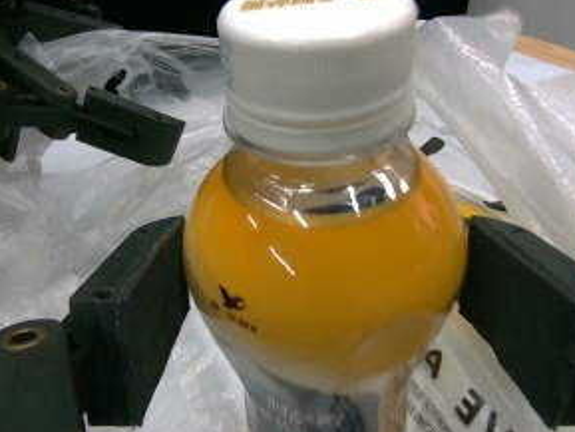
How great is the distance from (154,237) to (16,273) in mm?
176

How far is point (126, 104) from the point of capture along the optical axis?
0.169 meters

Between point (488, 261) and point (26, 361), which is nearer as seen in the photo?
point (26, 361)

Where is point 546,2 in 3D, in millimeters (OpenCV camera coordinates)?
(748, -616, 1237)

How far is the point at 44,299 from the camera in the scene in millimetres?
222

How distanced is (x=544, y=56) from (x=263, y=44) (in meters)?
0.473

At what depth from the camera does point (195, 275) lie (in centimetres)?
7.9

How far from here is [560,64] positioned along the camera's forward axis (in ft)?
1.348

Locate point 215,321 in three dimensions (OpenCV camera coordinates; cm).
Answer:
(-1.3, 1.9, 7.7)

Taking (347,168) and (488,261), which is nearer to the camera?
(347,168)

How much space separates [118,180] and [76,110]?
0.249ft

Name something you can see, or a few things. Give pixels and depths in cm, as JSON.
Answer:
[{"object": "bottle", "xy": [321, 267], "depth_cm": 6.7}]

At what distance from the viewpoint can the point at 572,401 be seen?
0.071 metres

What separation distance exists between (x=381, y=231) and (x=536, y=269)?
3.1cm

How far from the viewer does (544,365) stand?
0.075 meters

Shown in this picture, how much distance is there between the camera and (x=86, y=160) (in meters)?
0.330

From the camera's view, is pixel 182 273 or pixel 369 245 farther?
pixel 182 273

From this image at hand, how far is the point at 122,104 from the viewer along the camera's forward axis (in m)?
0.169
